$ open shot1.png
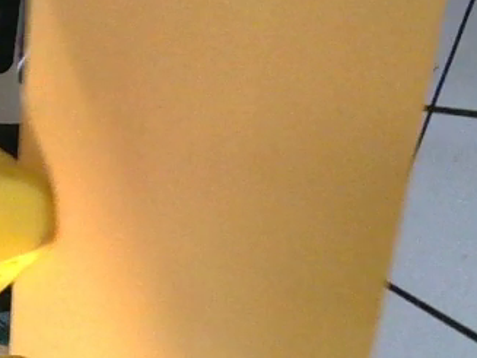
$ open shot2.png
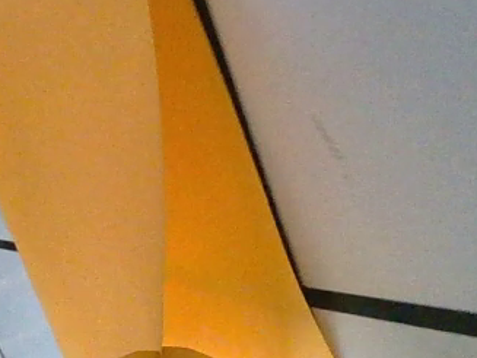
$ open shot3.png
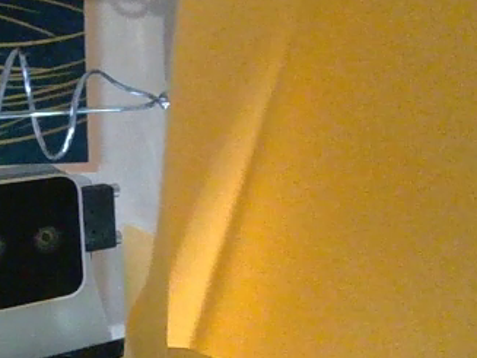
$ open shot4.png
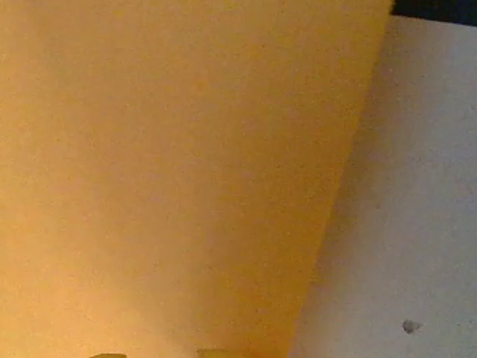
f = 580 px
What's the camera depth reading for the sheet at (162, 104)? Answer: 0.097 m.
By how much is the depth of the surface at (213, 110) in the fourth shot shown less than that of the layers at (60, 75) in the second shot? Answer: 0.026 m.
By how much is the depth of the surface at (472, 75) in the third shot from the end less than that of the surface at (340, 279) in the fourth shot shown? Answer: 0.024 m.
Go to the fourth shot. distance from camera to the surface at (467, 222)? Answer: 0.080 m.
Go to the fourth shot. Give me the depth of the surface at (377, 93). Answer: 0.084 m.
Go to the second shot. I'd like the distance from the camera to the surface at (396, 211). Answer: 0.082 m.
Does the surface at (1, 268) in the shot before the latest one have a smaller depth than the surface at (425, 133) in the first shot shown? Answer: Yes.
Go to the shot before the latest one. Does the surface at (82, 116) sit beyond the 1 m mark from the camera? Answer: No.
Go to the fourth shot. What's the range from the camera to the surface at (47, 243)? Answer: 0.117 m.
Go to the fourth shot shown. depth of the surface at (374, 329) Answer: 0.090 m.
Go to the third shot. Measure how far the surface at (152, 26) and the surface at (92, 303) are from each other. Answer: 0.543 m.
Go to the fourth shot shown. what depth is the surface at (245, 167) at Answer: 0.092 m.
